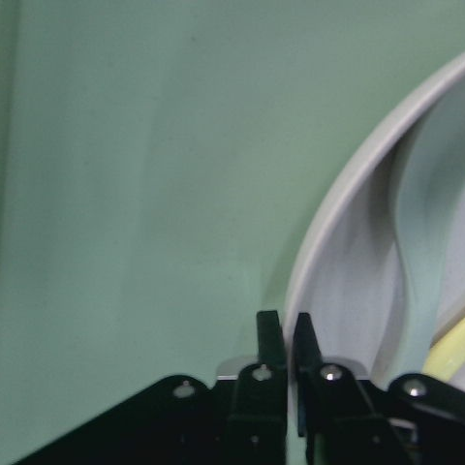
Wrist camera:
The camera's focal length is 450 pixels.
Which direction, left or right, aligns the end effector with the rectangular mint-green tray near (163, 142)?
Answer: left
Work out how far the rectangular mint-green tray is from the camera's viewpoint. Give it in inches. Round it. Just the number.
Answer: 5
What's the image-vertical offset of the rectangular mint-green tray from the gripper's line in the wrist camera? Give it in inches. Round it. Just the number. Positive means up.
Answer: 3
